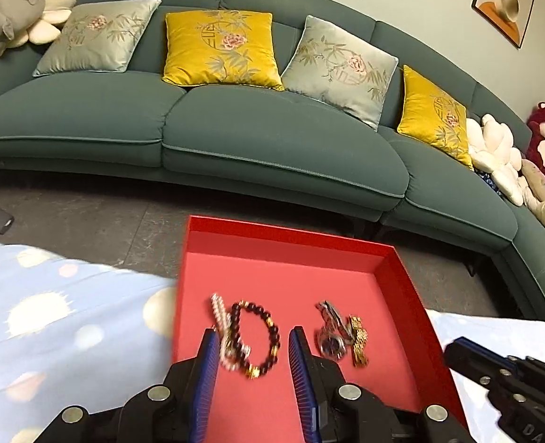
closer to camera (the silver watch at (328, 335) vs the red tray at (411, 295))	The silver watch
measured distance the red tray at (411, 295) to pixel (324, 38)	1.082 metres
the gold watch at (357, 342) distance to camera	0.259 metres
